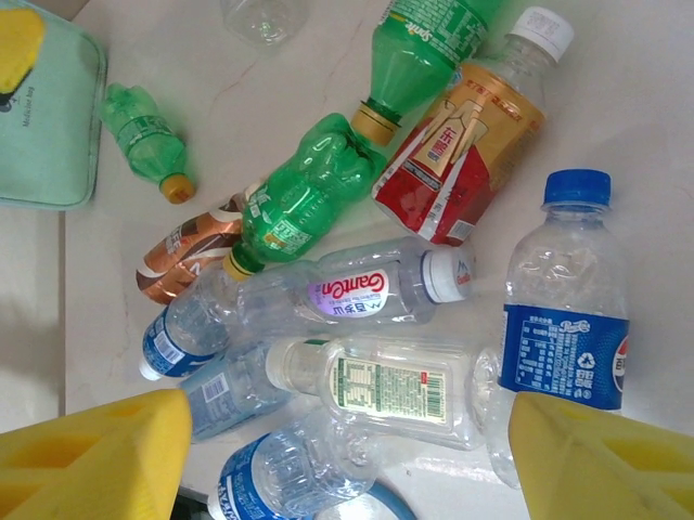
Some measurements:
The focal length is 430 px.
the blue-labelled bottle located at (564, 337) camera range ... 7.4 inches.
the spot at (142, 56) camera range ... 22.0 inches.
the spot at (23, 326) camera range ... 26.7 inches.
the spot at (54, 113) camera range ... 22.3 inches.
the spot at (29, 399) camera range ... 26.4 inches.
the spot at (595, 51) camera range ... 9.3 inches.
